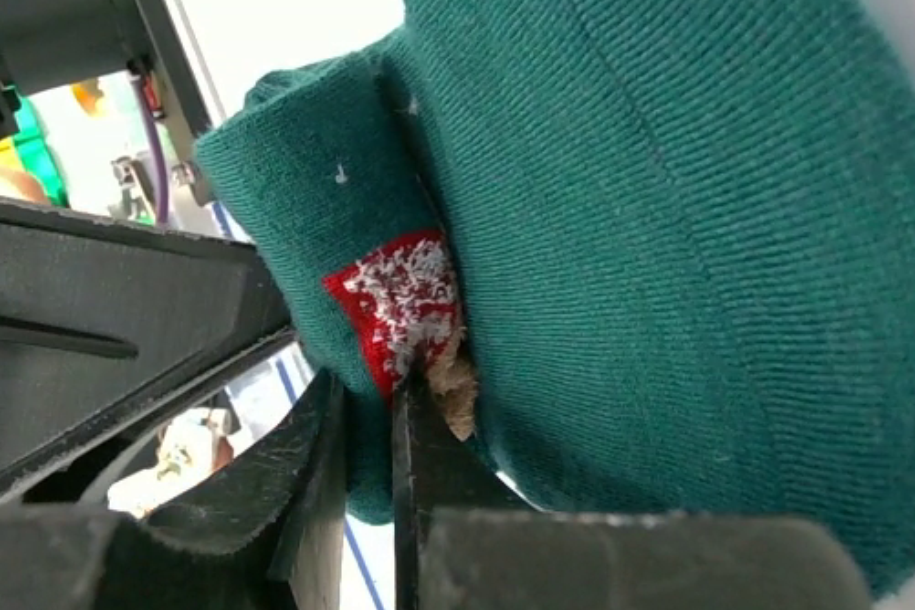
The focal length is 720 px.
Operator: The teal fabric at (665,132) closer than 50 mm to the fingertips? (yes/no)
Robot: No
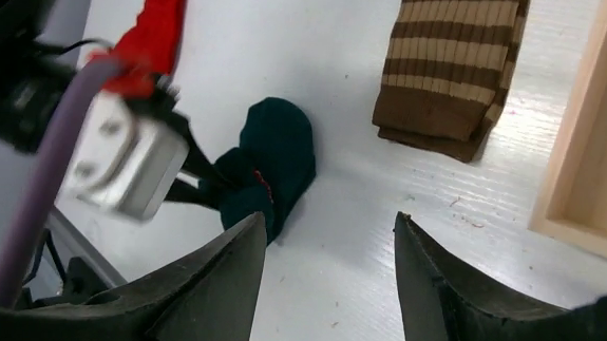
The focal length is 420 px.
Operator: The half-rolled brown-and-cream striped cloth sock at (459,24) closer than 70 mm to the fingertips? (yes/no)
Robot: No
